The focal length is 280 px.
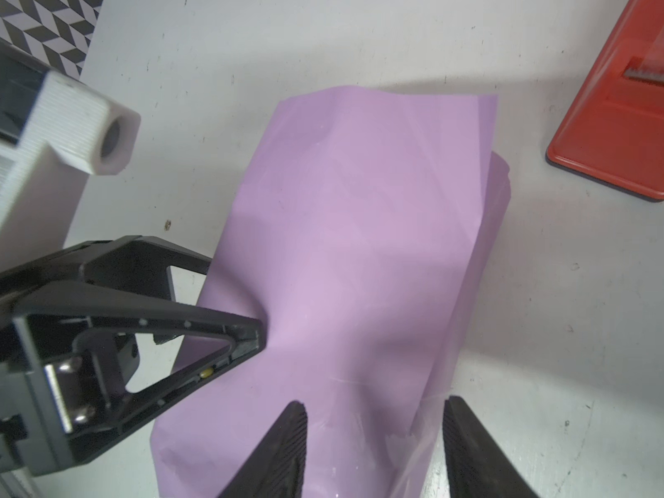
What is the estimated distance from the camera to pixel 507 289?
0.512 ft

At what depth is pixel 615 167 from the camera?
0.126m

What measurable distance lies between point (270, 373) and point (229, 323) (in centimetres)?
3.0

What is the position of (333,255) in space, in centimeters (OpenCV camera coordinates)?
(0.2, 0.3, 12.4)

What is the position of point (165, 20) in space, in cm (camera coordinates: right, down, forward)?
(-23.0, -29.8, 41.7)

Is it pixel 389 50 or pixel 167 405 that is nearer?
pixel 167 405

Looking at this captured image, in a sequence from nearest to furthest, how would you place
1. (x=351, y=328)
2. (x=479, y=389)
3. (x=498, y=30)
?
(x=351, y=328), (x=479, y=389), (x=498, y=30)

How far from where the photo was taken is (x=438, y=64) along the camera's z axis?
20.4 centimetres

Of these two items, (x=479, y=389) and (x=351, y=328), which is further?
(x=479, y=389)

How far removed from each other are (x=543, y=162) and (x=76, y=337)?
241mm

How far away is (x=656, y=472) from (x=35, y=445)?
0.260m

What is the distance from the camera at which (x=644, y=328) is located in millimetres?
125

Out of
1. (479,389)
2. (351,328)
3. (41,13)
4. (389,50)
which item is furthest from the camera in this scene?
(41,13)

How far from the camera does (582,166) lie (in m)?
0.137

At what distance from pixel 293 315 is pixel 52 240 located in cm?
12.0

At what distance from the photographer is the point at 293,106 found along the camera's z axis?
0.153m

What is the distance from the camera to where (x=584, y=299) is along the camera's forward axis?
13.8 cm

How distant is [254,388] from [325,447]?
45 millimetres

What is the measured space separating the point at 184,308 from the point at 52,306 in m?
0.041

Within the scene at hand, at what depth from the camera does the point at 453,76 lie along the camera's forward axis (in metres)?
0.197

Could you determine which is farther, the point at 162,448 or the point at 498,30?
the point at 498,30

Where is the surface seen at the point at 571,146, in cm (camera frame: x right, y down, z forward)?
(12.4, -5.0, 13.4)

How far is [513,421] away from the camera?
143 mm
